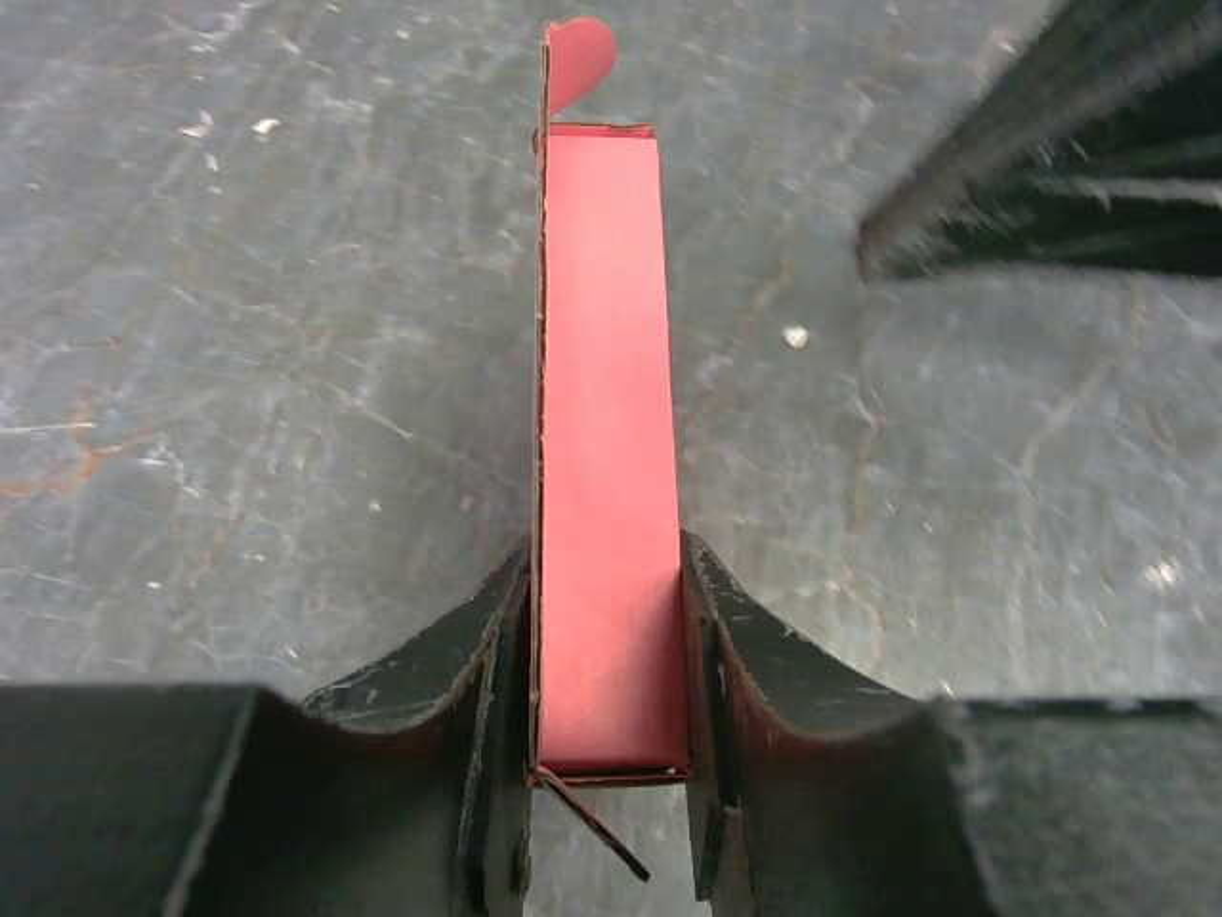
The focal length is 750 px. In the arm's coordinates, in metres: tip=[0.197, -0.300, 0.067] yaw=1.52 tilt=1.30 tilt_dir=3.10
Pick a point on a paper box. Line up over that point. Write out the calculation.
Paper box: at (608, 612)
Spot straight below the gripper: (611, 558)
Offset right in the image ≈ 0.000 m
Offset up in the image ≈ -0.018 m
Image right, in the arm's axes = (cos(yaw), sin(yaw)) = (cos(1.52), sin(1.52)) = (0.051, 0.999)
Image up, in the arm's axes = (-sin(yaw), cos(yaw)) = (-0.999, 0.051)
Move = offset right × image right + offset up × image up = 0.000 × (0.051, 0.999) + (-0.018) × (-0.999, 0.051) = (0.018, -0.001) m
New position = tip + move = (0.197, -0.300) + (0.018, -0.001) = (0.215, -0.301) m
Distance to move = √(0.018² + (-0.001)²) = 0.018 m
Lined up before the move (within 0.02 m)? 0.018 < 0.02, so yes
